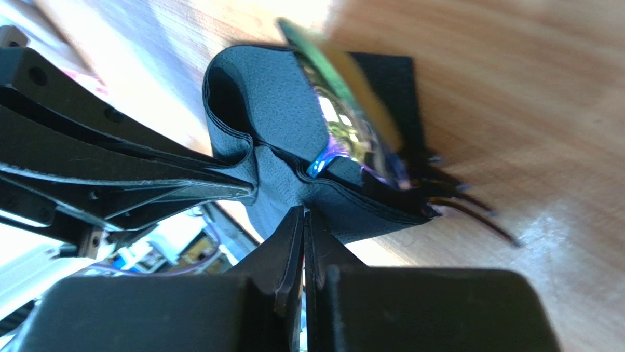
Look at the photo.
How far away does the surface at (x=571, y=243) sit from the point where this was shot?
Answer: Estimated at 6.8 cm.
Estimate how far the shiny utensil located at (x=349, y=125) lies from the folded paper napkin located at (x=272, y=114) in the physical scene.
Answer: 3.9 cm
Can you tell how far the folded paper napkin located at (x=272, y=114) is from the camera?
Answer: Its depth is about 11.9 cm.
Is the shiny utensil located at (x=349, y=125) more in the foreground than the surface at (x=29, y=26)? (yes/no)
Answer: yes
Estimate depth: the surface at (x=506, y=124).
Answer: Its depth is about 6.1 cm.
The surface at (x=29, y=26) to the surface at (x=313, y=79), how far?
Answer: roughly 51.6 cm
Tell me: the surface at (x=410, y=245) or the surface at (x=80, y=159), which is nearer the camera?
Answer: The surface at (x=410, y=245), it seems.
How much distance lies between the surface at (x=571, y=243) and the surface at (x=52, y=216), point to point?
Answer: That's roughly 19.1 cm.
